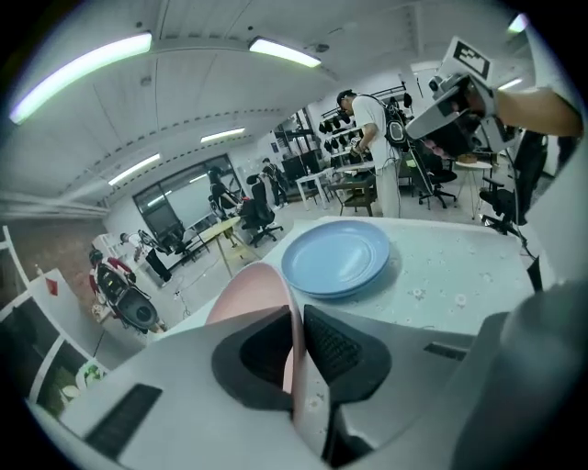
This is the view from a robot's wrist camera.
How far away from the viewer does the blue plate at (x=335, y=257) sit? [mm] 342 mm
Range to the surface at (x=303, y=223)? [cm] 57.0 cm
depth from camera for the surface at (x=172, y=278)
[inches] 107.9 in
